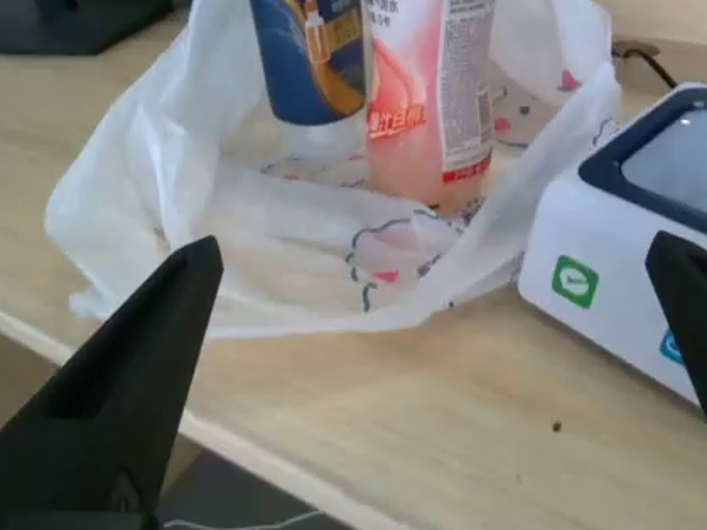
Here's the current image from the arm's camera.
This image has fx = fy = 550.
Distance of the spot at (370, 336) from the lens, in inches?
9.3 in
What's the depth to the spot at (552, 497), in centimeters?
17.8 cm
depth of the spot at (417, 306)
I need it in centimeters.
22.5 cm
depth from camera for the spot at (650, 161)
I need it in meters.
0.217 m
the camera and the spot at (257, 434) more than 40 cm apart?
no
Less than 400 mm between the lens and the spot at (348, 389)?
yes
